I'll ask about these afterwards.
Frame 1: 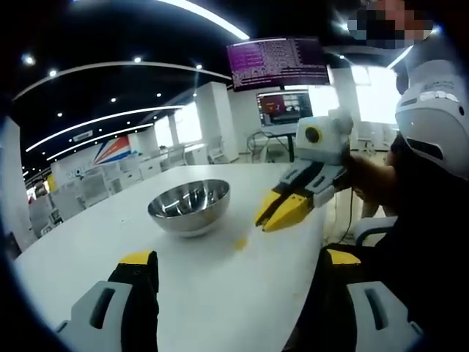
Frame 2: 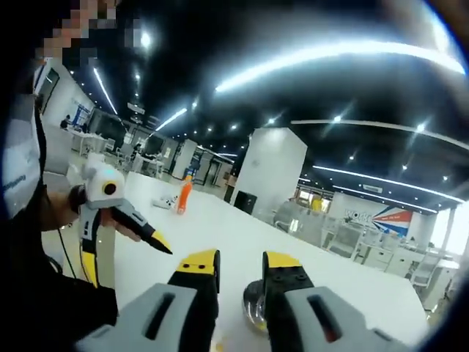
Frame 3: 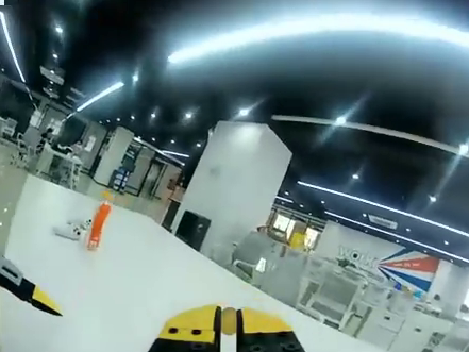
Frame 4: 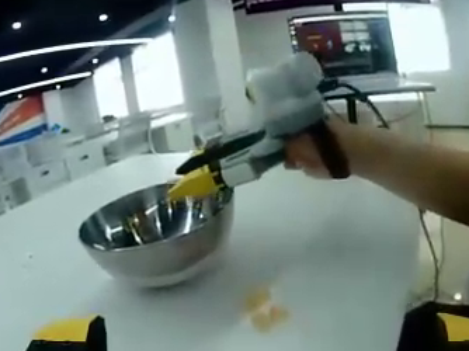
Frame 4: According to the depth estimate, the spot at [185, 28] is 430 cm from the camera.
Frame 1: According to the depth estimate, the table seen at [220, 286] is 20 cm from the camera.
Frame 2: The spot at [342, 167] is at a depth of 433 cm.
